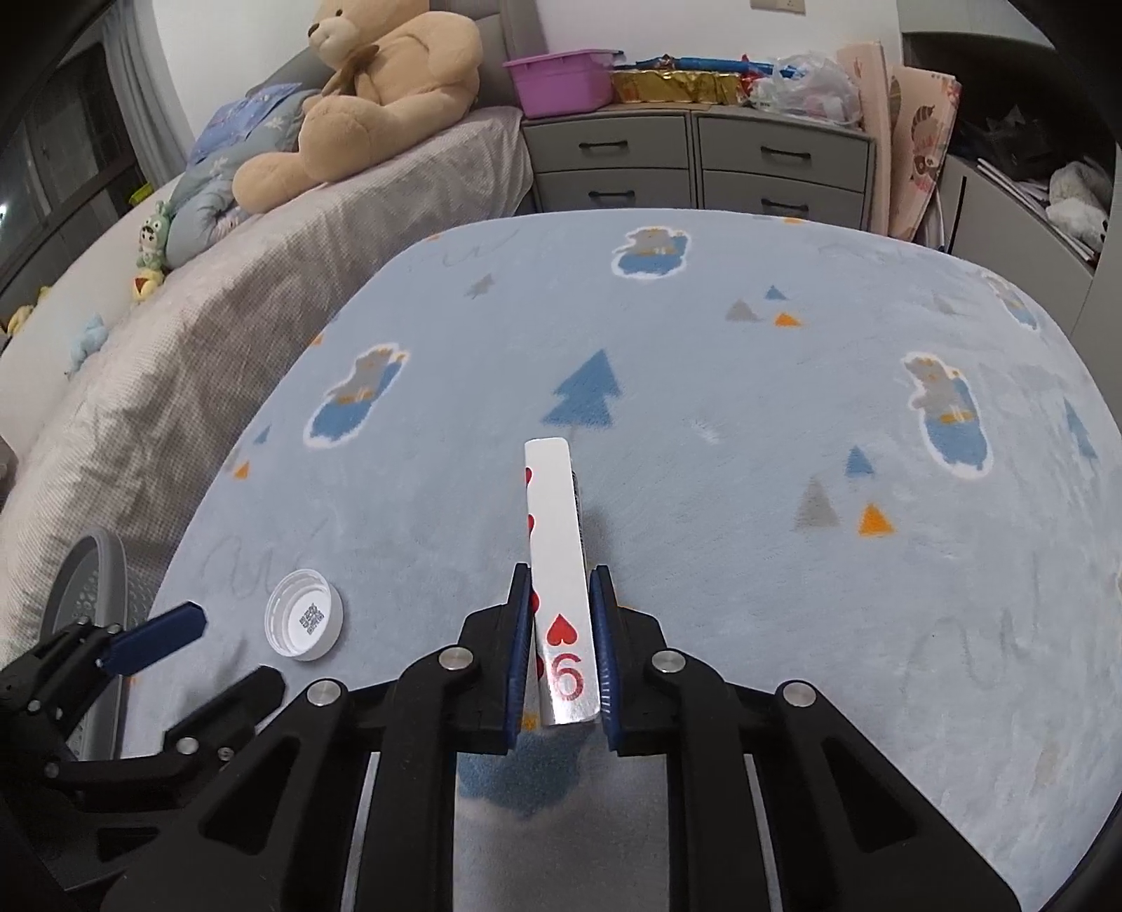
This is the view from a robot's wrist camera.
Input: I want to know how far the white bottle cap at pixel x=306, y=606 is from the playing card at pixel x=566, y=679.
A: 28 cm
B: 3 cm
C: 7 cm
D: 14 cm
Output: D
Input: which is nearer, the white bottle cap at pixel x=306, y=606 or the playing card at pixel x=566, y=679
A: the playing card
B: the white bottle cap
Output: A
